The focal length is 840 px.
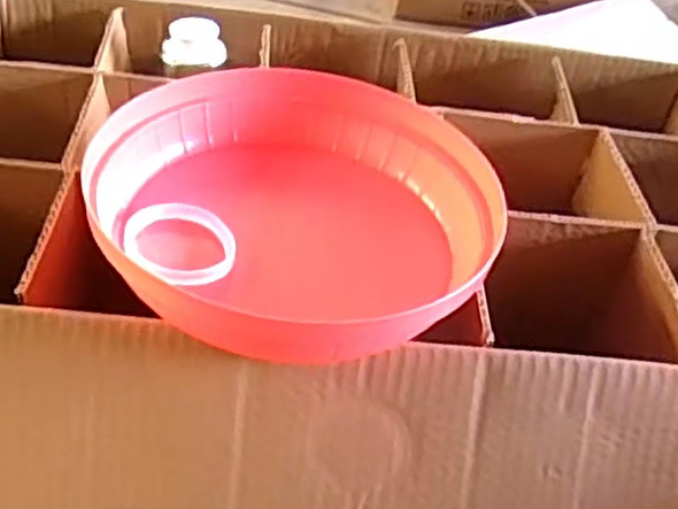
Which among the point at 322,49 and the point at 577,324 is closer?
the point at 577,324

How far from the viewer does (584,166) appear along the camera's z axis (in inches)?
26.80

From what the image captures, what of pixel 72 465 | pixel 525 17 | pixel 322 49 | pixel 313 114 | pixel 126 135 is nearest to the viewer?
pixel 72 465

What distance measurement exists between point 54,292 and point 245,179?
138 millimetres

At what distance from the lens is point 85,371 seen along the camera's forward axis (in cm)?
42.4

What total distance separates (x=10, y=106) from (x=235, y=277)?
0.282m

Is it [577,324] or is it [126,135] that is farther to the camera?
[577,324]

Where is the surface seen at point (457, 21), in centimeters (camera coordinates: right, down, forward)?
(27.0, -53.4, 196.6)

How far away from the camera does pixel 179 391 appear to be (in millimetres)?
431

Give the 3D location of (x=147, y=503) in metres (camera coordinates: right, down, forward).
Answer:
(-0.102, 0.133, 0.437)

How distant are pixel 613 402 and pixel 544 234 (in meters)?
0.136

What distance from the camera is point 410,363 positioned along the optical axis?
1.452ft

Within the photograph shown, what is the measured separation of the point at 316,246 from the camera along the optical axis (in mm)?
489

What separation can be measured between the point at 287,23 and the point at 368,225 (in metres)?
0.293

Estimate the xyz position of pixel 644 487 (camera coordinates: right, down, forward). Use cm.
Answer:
(16.6, 12.8, 46.7)

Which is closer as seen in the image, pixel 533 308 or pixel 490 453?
pixel 490 453

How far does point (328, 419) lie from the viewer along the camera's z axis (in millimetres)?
440

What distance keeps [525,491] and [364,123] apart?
25.0cm

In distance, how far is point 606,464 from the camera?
0.461 m

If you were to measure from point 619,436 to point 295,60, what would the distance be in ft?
1.423

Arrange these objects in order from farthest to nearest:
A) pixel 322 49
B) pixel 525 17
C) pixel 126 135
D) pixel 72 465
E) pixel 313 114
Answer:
pixel 525 17 > pixel 322 49 > pixel 313 114 > pixel 126 135 > pixel 72 465

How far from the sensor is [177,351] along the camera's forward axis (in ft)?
1.409

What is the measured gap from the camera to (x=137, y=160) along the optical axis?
0.510m
